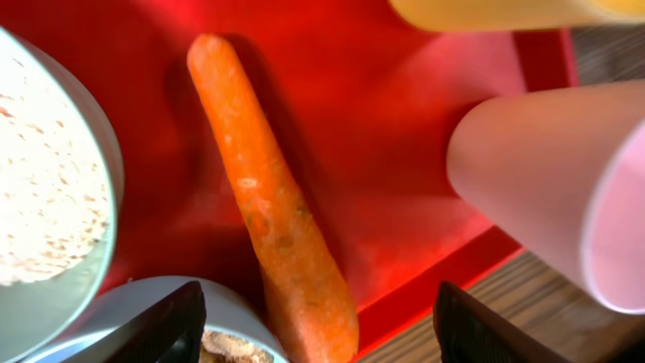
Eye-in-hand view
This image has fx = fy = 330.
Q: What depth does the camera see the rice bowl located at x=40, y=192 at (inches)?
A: 4.8 inches
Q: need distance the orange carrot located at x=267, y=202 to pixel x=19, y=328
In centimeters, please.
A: 9.2 centimeters
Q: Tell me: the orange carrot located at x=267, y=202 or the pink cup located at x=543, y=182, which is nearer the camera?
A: The pink cup
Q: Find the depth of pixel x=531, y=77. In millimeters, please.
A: 162 millimeters
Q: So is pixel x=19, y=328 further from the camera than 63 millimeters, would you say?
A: Yes
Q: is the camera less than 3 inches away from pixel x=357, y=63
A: No
